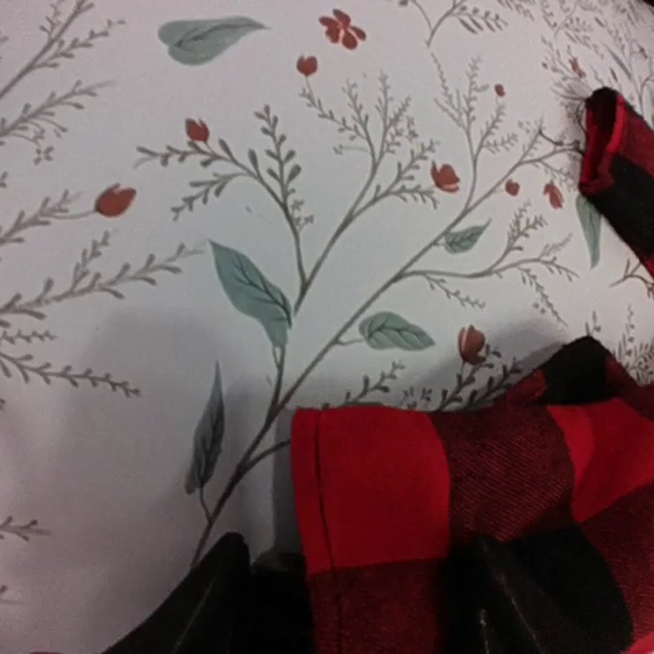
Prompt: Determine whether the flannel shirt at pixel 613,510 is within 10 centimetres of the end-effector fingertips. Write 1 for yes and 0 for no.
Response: 1

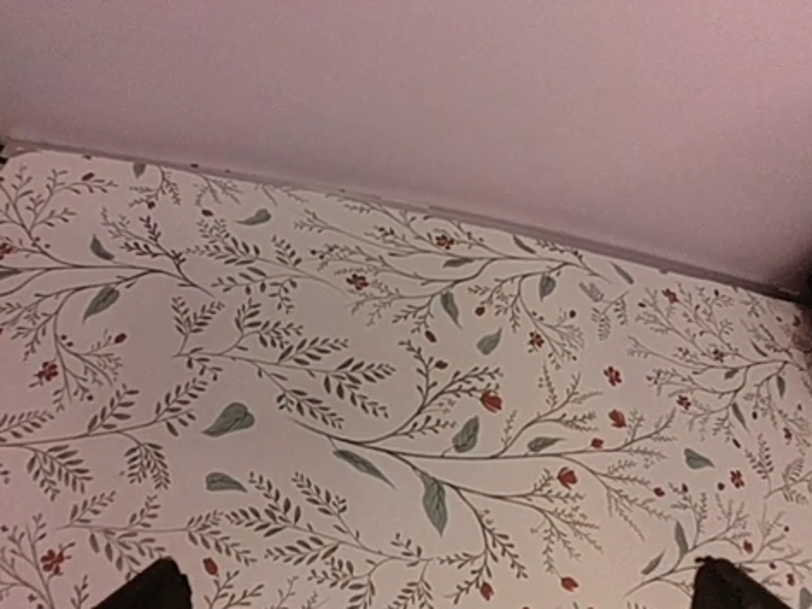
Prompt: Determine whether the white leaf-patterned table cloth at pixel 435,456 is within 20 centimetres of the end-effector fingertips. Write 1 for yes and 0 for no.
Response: 0

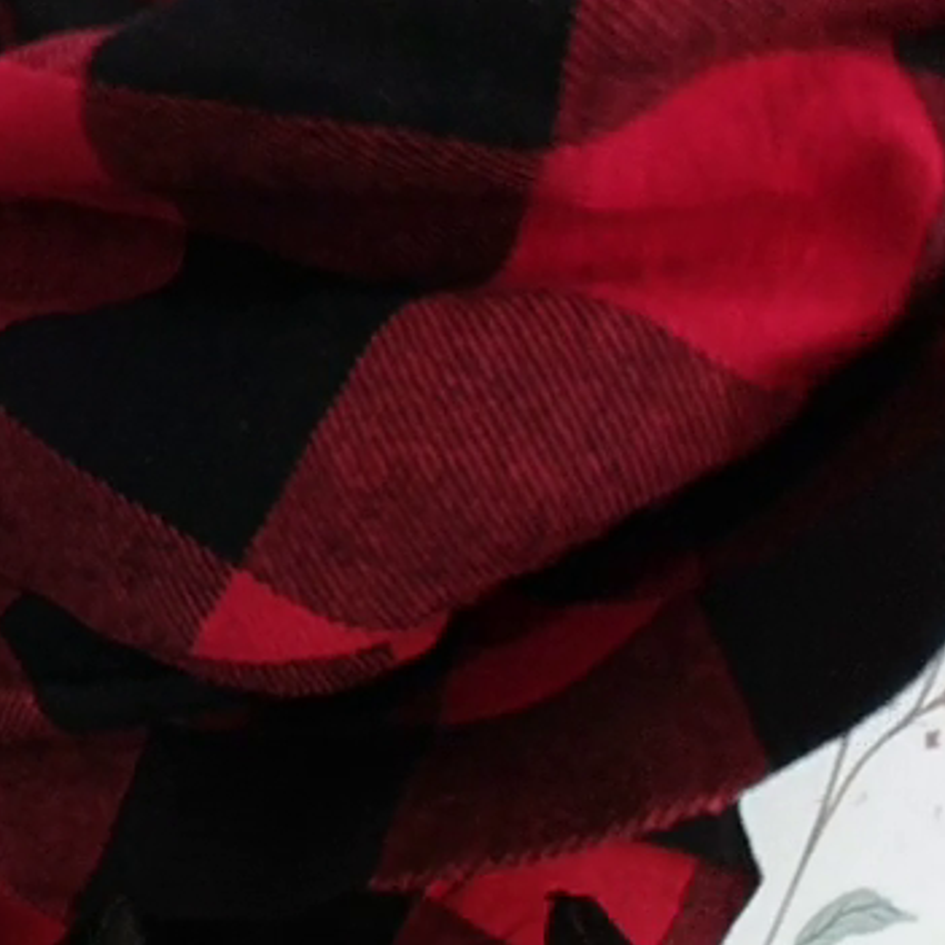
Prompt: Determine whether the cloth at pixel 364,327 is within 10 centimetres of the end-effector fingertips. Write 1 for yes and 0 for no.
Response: 1

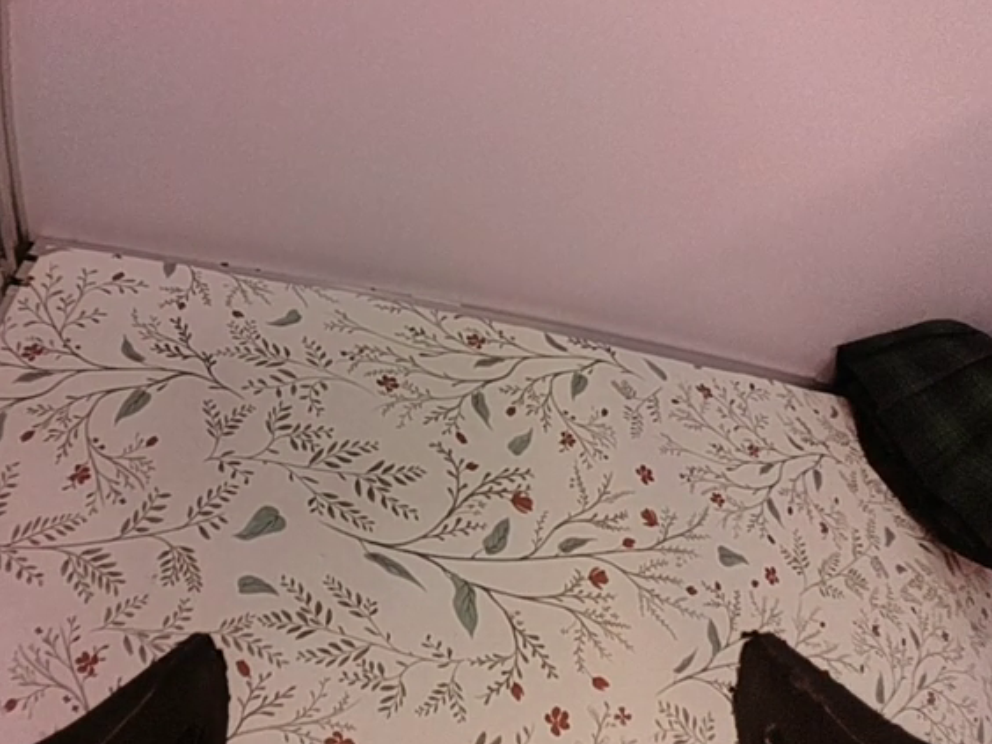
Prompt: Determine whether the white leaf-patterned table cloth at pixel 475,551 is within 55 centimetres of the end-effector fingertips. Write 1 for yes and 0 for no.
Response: 1

